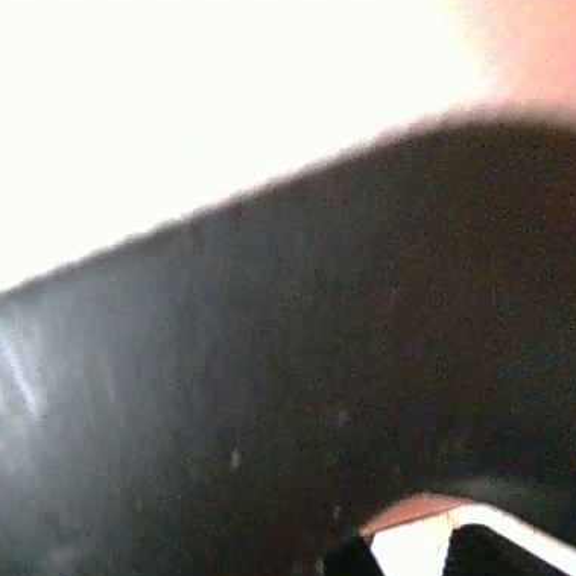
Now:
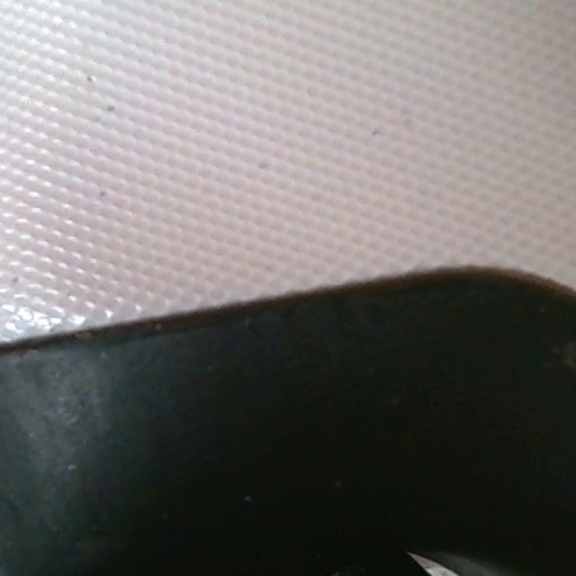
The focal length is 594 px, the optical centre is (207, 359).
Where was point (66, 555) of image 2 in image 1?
moved
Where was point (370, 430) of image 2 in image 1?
moved
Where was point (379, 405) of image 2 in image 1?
moved
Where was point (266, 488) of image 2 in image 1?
moved
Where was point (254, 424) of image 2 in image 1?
moved
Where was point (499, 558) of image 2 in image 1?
on the gripper
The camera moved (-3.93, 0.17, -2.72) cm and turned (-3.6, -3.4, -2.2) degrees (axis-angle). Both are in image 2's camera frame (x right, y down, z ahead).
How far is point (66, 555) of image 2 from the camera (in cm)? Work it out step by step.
In image 1: it moved, so can't triangulate
Estimated depth ~ 5.7 cm
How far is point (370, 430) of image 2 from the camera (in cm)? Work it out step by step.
In image 1: it moved, so can't triangulate
Estimated depth ~ 5.2 cm
